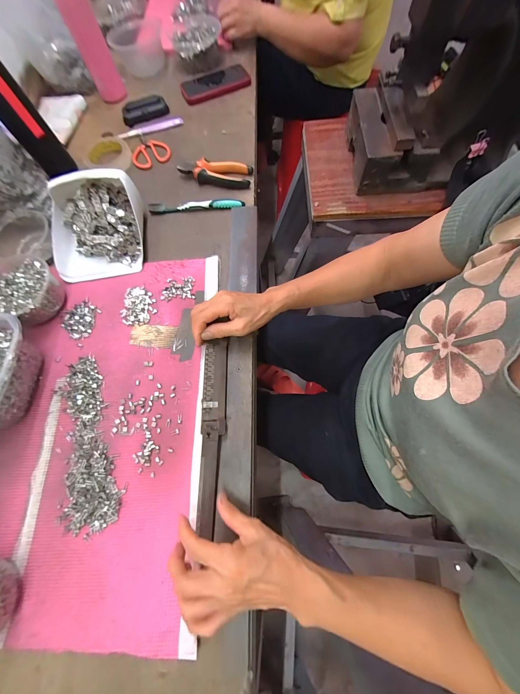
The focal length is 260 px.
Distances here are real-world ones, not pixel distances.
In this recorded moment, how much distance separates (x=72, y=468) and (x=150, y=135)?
705 millimetres

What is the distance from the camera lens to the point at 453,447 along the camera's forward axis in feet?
0.751

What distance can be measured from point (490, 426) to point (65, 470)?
1.586 ft

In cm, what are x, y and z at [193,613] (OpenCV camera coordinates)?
(-6.6, 26.3, 25.6)

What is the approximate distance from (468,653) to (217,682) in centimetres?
25.6

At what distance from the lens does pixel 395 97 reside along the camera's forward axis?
49.4 centimetres

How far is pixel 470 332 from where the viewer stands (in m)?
0.231

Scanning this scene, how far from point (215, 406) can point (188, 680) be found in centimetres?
29.3

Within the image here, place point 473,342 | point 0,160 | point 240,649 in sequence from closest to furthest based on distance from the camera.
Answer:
1. point 473,342
2. point 240,649
3. point 0,160

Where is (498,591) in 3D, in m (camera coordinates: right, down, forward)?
(0.191, 0.195, 0.207)

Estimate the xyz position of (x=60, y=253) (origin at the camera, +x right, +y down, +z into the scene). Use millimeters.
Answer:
(-356, -166, 461)

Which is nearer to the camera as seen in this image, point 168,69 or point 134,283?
point 134,283

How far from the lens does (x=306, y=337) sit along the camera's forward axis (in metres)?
0.573

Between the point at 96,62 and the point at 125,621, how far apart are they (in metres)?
1.056

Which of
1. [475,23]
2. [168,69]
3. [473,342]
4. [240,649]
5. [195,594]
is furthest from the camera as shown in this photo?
[168,69]

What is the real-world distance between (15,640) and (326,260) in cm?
80.5

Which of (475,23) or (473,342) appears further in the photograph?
(475,23)

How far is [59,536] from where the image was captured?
1.080ft

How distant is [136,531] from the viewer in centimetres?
32.7

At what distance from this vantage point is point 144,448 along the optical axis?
358 millimetres

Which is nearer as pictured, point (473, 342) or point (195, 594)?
point (473, 342)

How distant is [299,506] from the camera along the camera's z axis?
945mm

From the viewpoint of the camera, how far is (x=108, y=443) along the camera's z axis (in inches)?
14.34
